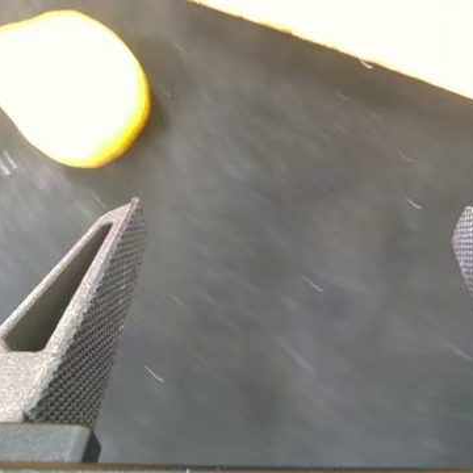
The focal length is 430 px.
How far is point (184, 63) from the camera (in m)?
0.258
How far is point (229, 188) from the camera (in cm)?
25.4
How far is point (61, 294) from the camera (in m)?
0.093
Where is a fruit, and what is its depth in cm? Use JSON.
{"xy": [65, 87], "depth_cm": 22.1}
